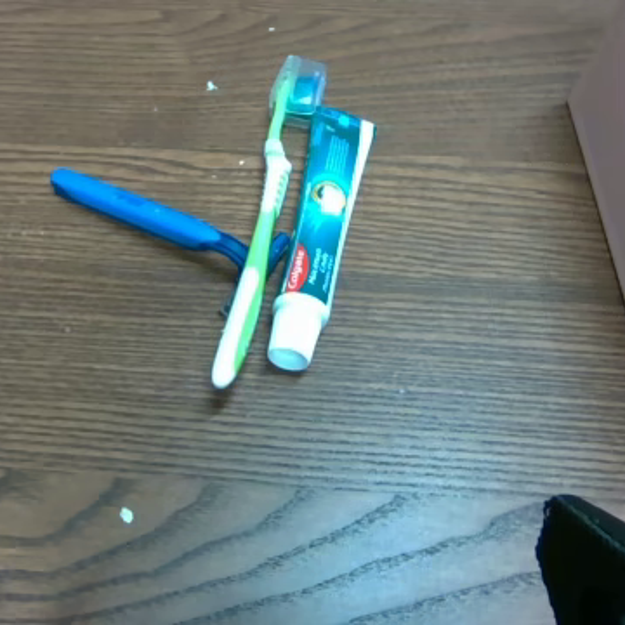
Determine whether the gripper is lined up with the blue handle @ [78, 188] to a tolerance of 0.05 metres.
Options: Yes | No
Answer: No
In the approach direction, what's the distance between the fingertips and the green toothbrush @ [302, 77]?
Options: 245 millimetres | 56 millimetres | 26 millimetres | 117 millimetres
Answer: 245 millimetres
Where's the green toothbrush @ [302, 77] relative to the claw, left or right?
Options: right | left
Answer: right
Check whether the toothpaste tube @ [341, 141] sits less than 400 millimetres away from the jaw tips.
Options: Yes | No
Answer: Yes
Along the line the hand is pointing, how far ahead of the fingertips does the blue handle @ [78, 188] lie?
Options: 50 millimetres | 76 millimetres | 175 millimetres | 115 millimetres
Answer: 175 millimetres
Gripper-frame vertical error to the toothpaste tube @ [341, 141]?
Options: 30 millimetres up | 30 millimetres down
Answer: 30 millimetres up
